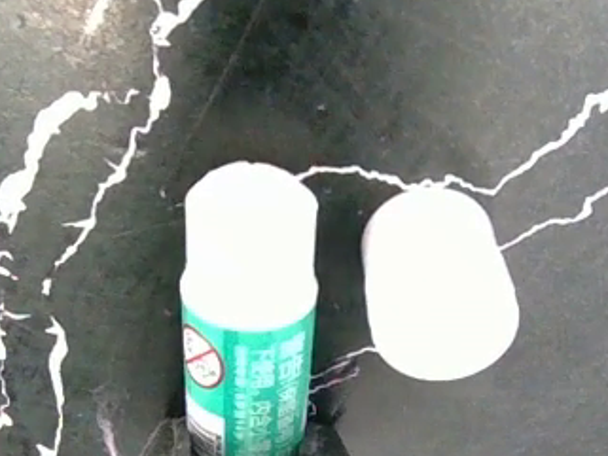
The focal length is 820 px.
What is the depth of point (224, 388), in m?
0.119
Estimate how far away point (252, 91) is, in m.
0.111
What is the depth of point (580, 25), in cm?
10.5
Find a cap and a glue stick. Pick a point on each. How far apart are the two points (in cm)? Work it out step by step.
Cap: pixel (436, 280), depth ≈ 11.0 cm
Glue stick: pixel (249, 394), depth ≈ 11.9 cm
Difference across the image ≈ 3.0 cm
Depth difference = 11.9 − 11.0 = 0.9 cm
Distance = √(difference across the image² + depth difference²) = √(3.0² + 0.9²) = 3.1 cm
